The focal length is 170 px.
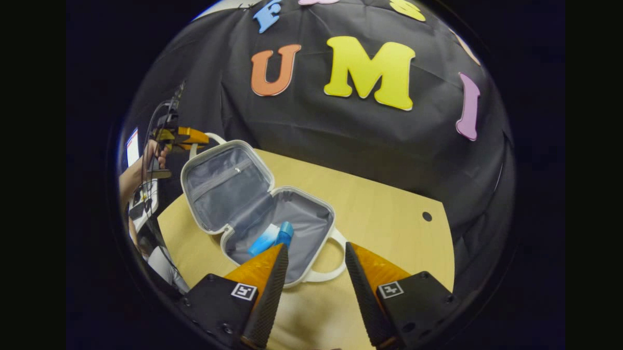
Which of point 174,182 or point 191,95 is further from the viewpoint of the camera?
point 174,182

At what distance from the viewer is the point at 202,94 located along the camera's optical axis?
658 mm

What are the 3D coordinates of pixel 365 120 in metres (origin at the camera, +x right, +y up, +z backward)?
(0.216, 0.252, -0.635)

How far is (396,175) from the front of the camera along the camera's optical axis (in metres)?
0.701

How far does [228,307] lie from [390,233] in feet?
1.655

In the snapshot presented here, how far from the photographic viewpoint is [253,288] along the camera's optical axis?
0.067m

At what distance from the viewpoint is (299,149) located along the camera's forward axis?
798 mm

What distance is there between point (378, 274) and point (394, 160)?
67.9cm

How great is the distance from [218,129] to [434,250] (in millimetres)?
1098

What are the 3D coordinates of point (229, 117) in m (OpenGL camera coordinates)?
(-0.402, 0.331, -0.734)

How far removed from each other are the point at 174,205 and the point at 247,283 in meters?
0.630

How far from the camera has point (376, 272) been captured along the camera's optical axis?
8.8cm

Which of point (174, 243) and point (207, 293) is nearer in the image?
point (207, 293)

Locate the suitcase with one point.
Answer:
(258,206)

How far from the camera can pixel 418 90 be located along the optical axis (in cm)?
48.6

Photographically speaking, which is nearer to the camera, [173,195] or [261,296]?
[261,296]

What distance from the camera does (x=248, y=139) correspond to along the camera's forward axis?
78.4 centimetres

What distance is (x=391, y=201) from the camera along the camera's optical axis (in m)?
0.578
